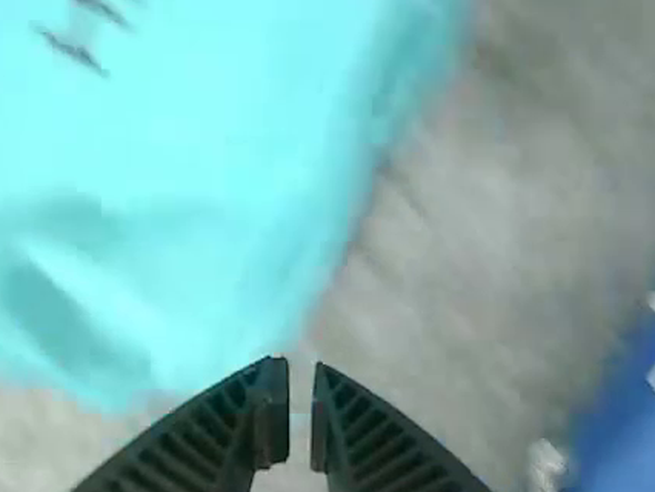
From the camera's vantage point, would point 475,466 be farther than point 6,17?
Yes

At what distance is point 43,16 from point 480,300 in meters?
0.150

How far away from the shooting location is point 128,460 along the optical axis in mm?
100

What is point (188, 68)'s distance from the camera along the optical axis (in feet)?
0.639

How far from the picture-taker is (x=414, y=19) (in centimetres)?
19.1

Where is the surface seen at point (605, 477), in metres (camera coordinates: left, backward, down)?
(-0.085, -0.209, 0.071)

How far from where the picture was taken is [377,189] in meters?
0.207

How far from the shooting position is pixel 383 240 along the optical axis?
0.694 feet

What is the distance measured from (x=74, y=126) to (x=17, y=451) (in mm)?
114

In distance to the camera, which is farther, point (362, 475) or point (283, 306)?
point (283, 306)

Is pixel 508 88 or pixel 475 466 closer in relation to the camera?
pixel 508 88

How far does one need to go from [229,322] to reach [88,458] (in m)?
0.071

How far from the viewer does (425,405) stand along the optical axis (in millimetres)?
229

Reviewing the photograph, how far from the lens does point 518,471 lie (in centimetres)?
23.6

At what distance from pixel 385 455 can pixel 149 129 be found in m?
0.131

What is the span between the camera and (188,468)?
10.1 cm

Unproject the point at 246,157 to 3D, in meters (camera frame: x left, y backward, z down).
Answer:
(0.024, -0.204, -0.026)
